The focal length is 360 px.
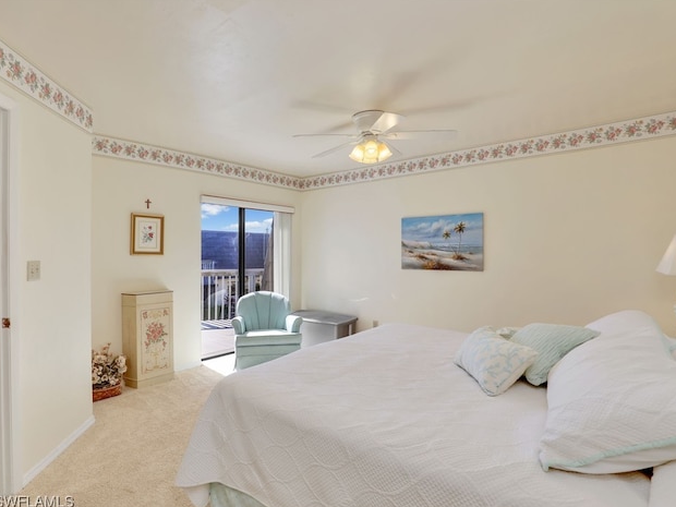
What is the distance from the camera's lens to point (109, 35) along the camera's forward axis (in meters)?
1.84

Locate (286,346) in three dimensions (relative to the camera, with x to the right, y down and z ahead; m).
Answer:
(-0.56, 1.00, 3.90)

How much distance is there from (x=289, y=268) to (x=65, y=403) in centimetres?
308

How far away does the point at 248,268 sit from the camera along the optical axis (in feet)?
16.6

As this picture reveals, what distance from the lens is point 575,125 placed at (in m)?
3.16

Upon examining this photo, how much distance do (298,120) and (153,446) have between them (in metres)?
2.63

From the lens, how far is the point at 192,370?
4.06 meters

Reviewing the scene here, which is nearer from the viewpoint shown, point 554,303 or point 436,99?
point 436,99

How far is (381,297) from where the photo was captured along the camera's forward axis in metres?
4.54

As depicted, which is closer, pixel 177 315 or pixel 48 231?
pixel 48 231

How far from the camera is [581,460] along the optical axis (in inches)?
41.9

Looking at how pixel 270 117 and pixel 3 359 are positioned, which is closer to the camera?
pixel 3 359

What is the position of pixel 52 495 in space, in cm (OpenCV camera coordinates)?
(-155, 132, 196)

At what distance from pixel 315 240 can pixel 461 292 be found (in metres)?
2.21

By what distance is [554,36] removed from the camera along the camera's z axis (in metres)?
1.84

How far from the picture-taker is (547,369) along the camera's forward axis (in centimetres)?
174

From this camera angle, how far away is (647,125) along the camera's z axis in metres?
2.95

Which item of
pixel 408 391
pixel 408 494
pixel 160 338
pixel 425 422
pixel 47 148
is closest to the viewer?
pixel 408 494

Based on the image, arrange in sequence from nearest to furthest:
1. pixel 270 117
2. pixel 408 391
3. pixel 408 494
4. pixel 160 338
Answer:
pixel 408 494 < pixel 408 391 < pixel 270 117 < pixel 160 338

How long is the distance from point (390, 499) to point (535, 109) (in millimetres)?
2862

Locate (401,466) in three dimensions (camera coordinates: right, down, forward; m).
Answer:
(0.21, 0.71, 1.20)

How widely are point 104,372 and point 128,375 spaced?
31 cm

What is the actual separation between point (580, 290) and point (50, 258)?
164 inches
